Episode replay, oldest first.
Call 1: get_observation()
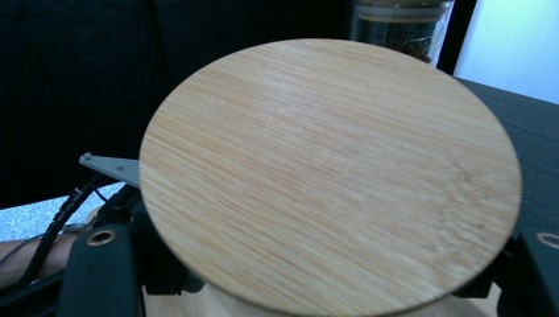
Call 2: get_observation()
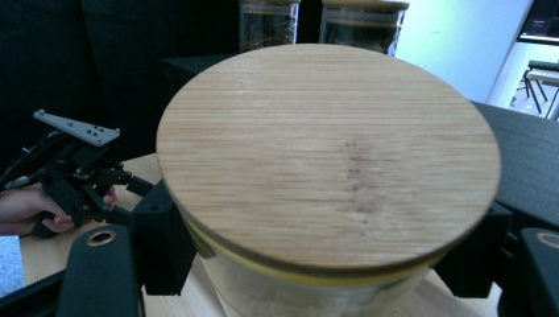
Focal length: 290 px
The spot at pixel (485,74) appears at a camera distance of 146 centimeters.
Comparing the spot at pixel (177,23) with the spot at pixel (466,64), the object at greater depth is the spot at pixel (466,64).
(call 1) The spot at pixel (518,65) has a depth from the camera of 139 centimeters.
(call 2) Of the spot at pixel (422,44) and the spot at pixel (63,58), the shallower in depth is the spot at pixel (63,58).
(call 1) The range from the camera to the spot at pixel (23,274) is 30 centimeters.
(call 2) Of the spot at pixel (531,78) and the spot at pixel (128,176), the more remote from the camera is the spot at pixel (531,78).
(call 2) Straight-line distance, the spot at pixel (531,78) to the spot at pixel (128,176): 150 centimeters.
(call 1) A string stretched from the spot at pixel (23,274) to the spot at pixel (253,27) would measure 112 centimeters.
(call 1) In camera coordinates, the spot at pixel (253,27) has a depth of 118 centimeters.
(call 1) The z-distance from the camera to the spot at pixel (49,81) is 89 centimeters.
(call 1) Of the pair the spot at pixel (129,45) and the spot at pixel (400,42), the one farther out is the spot at pixel (129,45).
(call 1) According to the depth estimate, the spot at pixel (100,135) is 107 centimeters from the camera.
